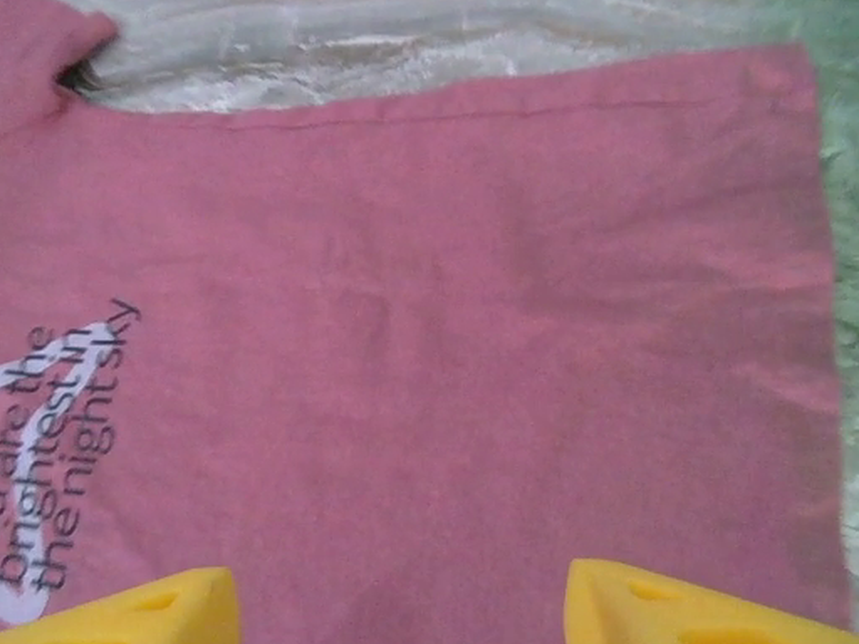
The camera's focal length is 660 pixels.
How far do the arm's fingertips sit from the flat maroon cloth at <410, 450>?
0.174 meters

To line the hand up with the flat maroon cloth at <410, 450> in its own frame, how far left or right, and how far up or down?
0.006 meters right, 0.080 meters down

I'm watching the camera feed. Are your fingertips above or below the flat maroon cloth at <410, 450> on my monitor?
below

